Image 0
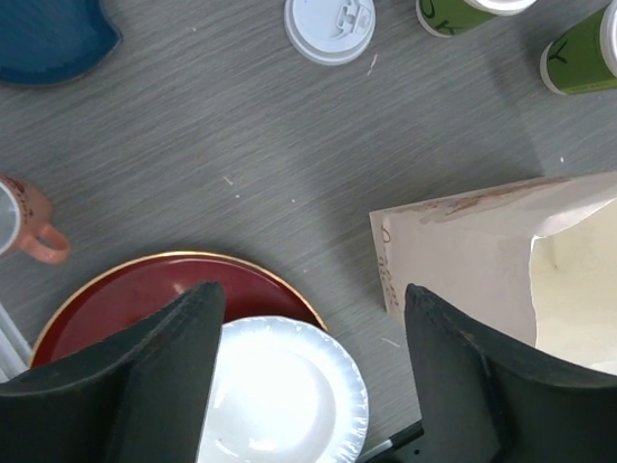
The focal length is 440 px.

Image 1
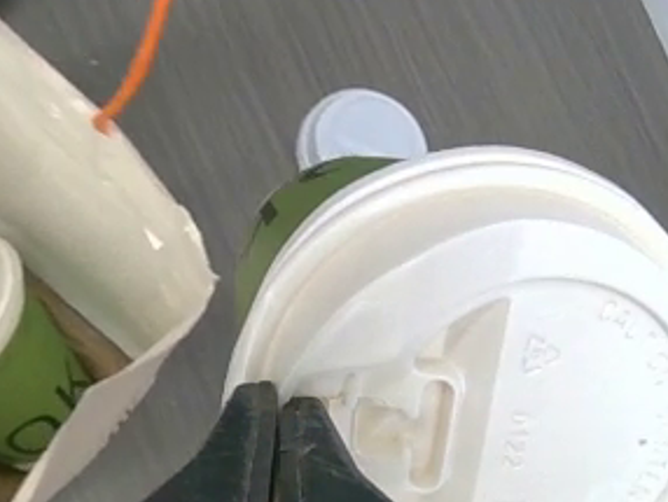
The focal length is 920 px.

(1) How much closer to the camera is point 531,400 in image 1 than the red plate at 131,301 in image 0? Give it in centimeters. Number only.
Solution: 27.8
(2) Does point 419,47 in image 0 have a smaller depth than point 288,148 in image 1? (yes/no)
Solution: Yes.
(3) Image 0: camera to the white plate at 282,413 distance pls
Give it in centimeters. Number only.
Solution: 44.6
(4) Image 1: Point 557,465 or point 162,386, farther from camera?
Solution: point 162,386
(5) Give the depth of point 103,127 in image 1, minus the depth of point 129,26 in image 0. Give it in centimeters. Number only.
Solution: -10.7
